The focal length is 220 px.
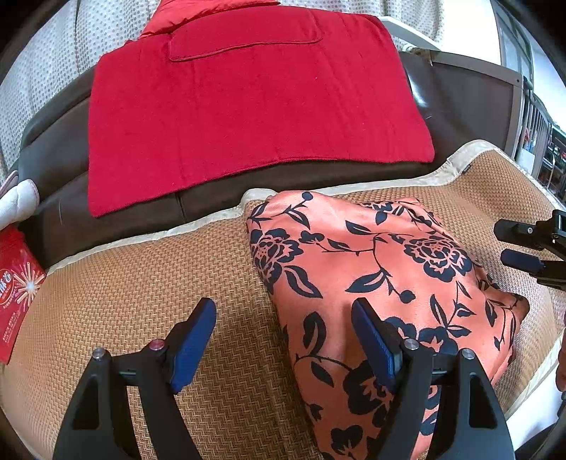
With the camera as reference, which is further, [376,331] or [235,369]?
[235,369]

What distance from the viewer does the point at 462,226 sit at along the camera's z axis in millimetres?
276

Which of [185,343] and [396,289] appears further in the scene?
[396,289]

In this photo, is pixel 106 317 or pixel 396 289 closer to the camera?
pixel 396 289

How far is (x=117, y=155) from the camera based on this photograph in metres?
0.331

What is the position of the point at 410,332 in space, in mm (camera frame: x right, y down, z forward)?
(81, 56, 113)

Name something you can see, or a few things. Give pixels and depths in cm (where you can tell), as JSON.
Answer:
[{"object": "dark brown sofa seat", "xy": [460, 105]}, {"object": "orange garment", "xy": [371, 255], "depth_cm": 16.5}, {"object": "white cushion", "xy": [17, 201]}, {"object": "woven straw mat", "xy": [123, 301], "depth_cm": 23.0}, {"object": "red towel", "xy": [247, 105], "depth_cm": 36.3}, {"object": "red printed packet", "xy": [13, 287]}]

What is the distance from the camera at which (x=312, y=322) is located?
0.427ft

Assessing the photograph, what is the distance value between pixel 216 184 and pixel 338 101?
0.313 m

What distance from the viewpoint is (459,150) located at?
0.395m

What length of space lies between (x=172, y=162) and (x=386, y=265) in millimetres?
399

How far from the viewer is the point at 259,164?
0.386 metres

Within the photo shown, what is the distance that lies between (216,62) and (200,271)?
437mm

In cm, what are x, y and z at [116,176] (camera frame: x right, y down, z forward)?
(-34.4, -13.8, 33.7)

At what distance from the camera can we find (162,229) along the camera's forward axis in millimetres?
399

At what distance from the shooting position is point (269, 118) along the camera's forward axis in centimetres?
37.3

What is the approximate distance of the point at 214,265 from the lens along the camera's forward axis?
267 mm
